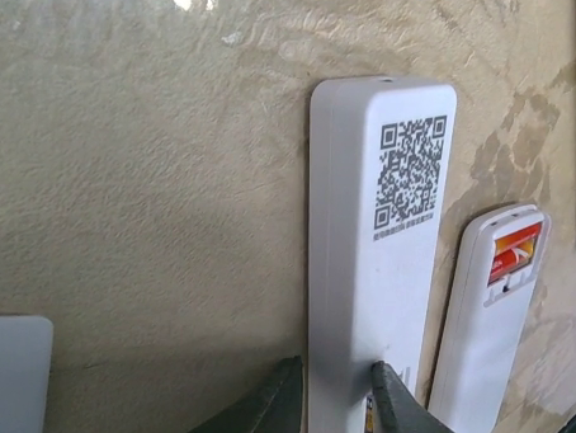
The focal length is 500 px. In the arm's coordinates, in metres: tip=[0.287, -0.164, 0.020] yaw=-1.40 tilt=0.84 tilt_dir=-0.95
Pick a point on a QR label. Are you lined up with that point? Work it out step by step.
QR label: pixel (410, 142)
Where the gripper would land if it went straight down: (336, 371)
Gap right in the picture ≈ 0.016 m
Gap up in the picture ≈ 0.066 m
Picture right, in the arm's axes = (cos(yaw), sin(yaw)) = (cos(-1.40), sin(-1.40)) = (0.170, -0.985)
Picture up, in the arm's axes = (-sin(yaw), cos(yaw)) = (0.985, 0.170)
Move = gap right × picture right + gap up × picture up = 0.016 × (0.170, -0.985) + 0.066 × (0.985, 0.170) = (0.068, -0.005) m
Target = tip + move = (0.287, -0.164) + (0.068, -0.005) = (0.355, -0.169) m
Length of the move = √(0.068² + (-0.005)²) = 0.068 m
Lined up (within 0.02 m)? 0.068 ≥ 0.02, so no
